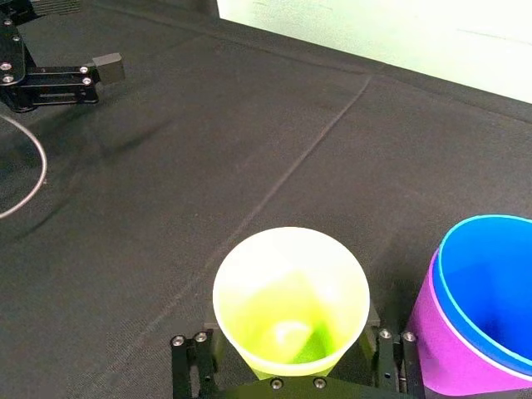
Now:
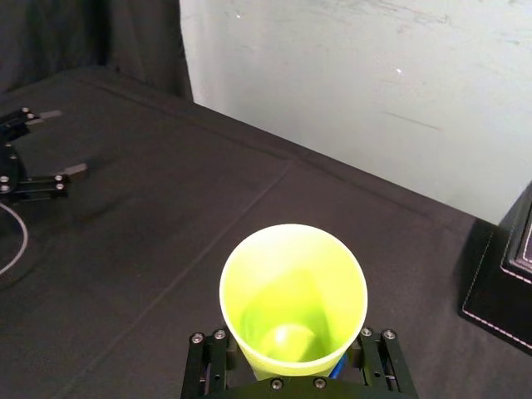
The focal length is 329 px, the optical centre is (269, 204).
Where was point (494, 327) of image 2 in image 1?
out of view
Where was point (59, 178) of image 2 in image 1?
[85, 70]
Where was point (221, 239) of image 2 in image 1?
[298, 168]
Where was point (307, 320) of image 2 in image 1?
moved
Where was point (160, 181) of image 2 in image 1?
[205, 104]
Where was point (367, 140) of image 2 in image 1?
[433, 69]
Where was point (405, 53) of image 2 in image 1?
out of view
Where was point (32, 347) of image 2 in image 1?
[66, 306]
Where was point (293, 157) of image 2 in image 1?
[370, 72]
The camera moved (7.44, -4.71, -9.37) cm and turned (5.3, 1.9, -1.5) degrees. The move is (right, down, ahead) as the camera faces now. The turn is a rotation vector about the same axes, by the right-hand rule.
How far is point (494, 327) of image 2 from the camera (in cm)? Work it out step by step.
Same point in image 1: out of view, so can't triangulate
Estimated depth ~ 30.3 cm
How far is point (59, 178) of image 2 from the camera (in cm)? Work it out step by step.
Same point in image 1: (85, 70)
Lens distortion: small
Without the rotation = (85, 70) rotated by (-5.3, -1.9, 1.5) degrees = (80, 97)
Disparity in y = 97 - 178 = -81 px
Pixels from centre = 97 - 204 = -107 px
Depth = (focal length * move down - pixels from centre * move ahead) / disparity = (329 * (-4.71) - (-107) * (-9.37)) / (-81) = (-1549.59 - 1002.59) / (-81) = -2552.18 / (-81) = 31.5 cm
